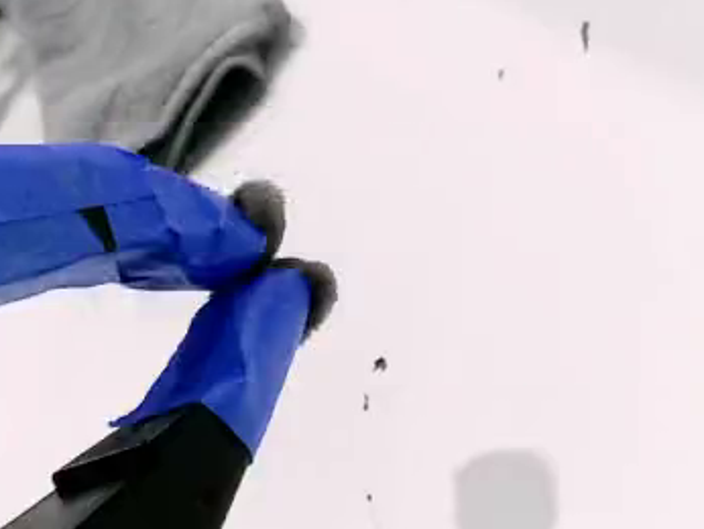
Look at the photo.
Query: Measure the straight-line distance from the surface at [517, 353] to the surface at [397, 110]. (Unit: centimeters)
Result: A straight line from the surface at [517, 353] to the surface at [397, 110] would be 8.2 cm long.
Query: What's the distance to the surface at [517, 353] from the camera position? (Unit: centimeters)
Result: Along the camera's viewing axis, the surface at [517, 353] is 17.5 cm out.
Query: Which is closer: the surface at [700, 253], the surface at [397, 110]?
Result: In the comparison between the surface at [700, 253] and the surface at [397, 110], the closer to the camera is the surface at [700, 253].
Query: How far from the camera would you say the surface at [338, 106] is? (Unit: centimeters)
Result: Measured from the camera, the surface at [338, 106] is 25.2 cm away.
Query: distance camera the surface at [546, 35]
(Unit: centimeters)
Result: In camera coordinates, the surface at [546, 35] has a depth of 20.5 cm.
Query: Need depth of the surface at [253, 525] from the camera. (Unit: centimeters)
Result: The image puts the surface at [253, 525] at a depth of 20.8 cm.
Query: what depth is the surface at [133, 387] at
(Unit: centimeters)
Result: In this image, the depth of the surface at [133, 387] is roughly 26.5 cm.
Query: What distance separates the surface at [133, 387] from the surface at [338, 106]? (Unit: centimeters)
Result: The vector from the surface at [133, 387] to the surface at [338, 106] has a length of 9.8 cm.
